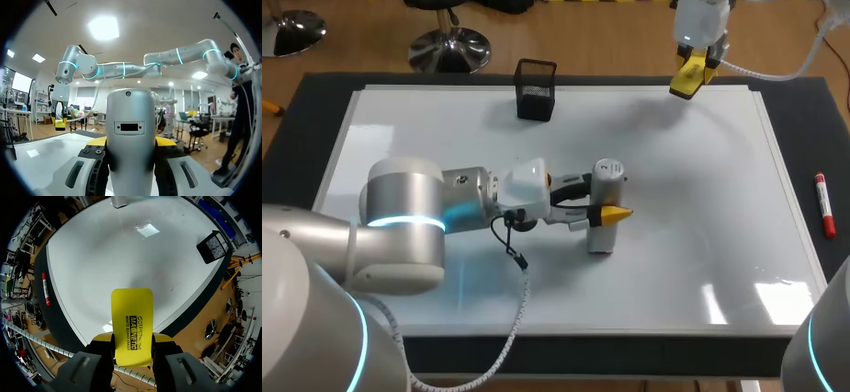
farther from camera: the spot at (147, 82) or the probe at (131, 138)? the spot at (147, 82)
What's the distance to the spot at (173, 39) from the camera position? ~1.60 m
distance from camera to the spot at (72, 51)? ~0.29 m
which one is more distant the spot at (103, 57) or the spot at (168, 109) the spot at (103, 57)
